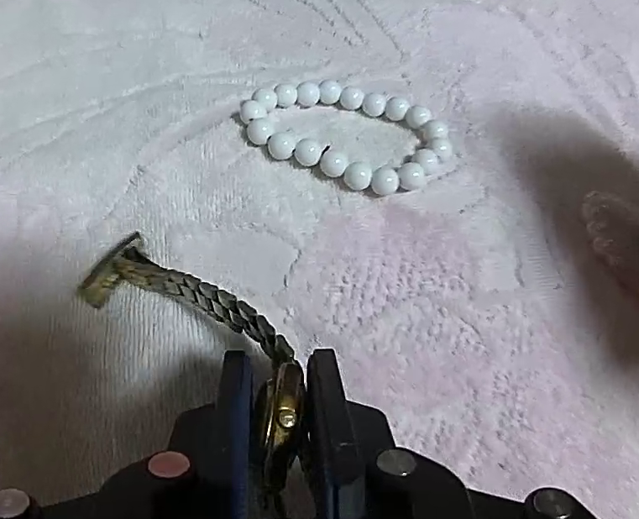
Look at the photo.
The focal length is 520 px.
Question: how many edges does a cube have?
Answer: twelve edges

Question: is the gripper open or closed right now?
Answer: it's closed on the thing between its jaws.

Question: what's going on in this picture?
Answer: a black gripper is holding a gold-toned watch over a pale pink and white textured cloth, with a white beaded bracelet lying nearby.

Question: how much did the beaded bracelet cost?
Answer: i can't tell what it cost from a photo.

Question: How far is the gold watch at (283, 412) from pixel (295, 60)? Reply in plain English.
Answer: The vector from the gold watch at (283, 412) to pixel (295, 60) has a length of 16.2 cm.

